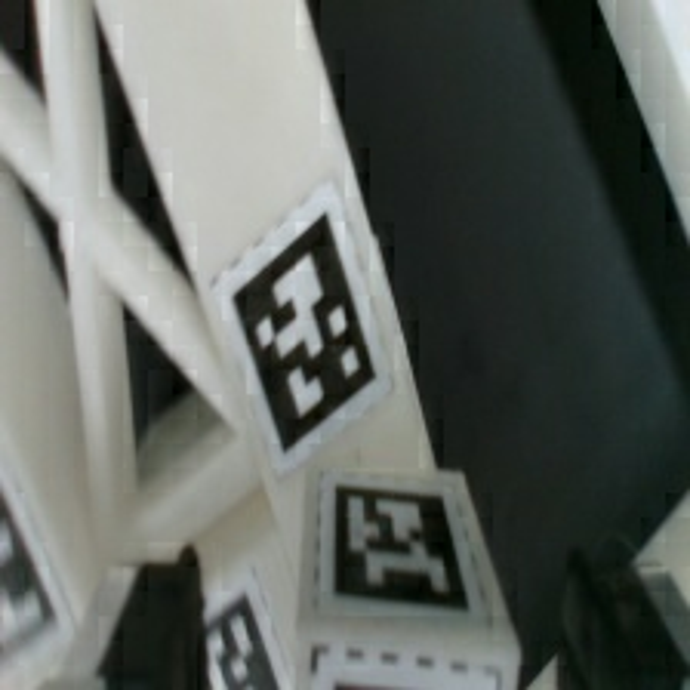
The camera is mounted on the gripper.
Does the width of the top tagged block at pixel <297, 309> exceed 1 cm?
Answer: Yes.
